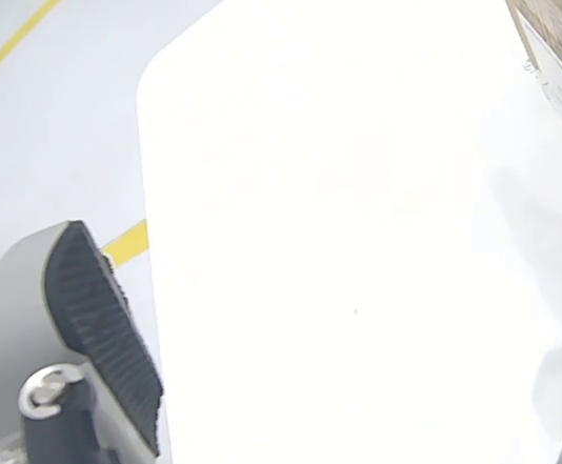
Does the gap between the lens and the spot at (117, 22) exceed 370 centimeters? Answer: No.
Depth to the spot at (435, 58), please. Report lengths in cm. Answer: 38.8 centimeters.
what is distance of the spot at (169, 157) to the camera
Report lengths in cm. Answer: 56.2 centimeters.
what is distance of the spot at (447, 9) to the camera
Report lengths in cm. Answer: 39.2 centimeters.
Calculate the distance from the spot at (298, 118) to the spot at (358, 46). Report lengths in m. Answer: 0.082 meters.
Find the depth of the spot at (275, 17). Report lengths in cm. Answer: 51.6 centimeters.
